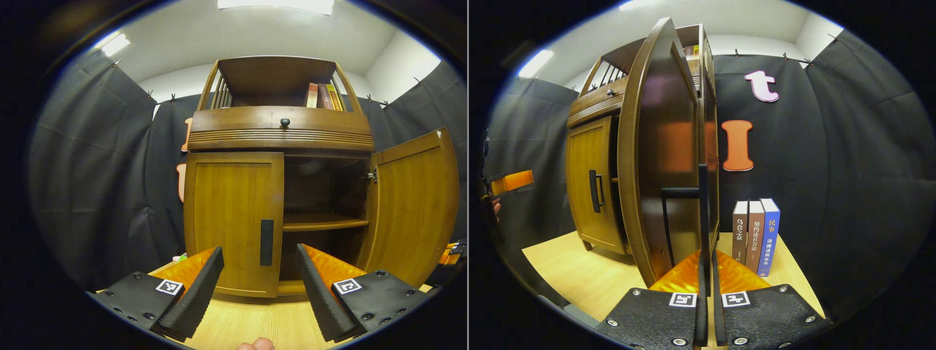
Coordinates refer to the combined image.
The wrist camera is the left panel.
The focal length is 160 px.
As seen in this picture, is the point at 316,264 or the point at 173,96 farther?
the point at 173,96

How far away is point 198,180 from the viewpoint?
0.428 meters

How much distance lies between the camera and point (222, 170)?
41.5 cm

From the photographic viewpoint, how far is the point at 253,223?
377 millimetres

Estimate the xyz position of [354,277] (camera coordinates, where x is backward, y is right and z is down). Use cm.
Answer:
(-5.8, 7.6, 7.9)

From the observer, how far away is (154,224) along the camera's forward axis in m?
0.935

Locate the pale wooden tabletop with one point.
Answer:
[250, 323]

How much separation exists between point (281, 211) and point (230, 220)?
135mm

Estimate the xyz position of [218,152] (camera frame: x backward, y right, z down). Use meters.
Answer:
(-0.422, -0.043, -0.070)

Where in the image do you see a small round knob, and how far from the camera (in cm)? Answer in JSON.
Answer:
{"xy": [284, 122], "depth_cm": 36.8}

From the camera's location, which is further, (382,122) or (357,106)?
(382,122)

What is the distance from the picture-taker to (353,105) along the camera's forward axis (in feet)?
1.222

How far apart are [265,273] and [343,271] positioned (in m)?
0.353

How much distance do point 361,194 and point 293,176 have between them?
1.153ft

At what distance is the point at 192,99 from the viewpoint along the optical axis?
1.138 metres

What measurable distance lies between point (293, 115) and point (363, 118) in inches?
9.38

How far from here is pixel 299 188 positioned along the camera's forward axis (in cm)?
67.7

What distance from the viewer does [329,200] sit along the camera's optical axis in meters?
0.627

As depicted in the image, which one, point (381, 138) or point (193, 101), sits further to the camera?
point (193, 101)
